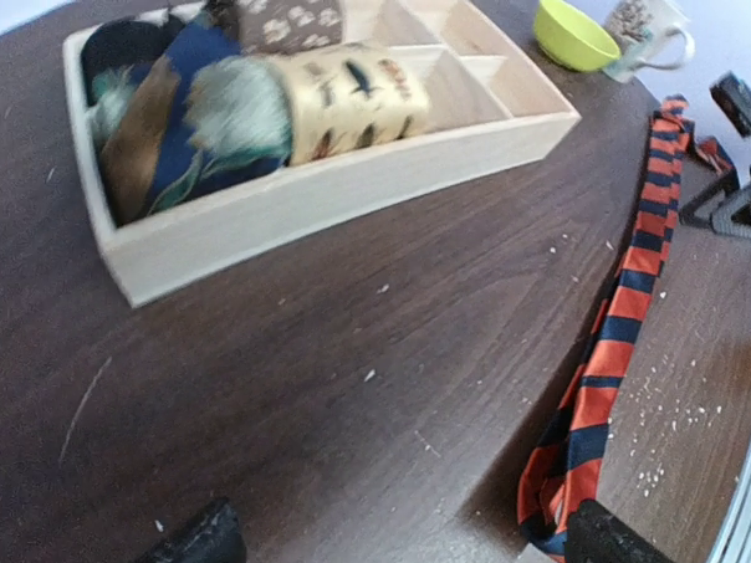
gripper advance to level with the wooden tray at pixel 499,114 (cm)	20.4
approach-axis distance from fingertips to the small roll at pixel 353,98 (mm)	119
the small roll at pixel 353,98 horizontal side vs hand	left
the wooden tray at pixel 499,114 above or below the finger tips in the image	above
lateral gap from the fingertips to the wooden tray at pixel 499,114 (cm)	5.8 right
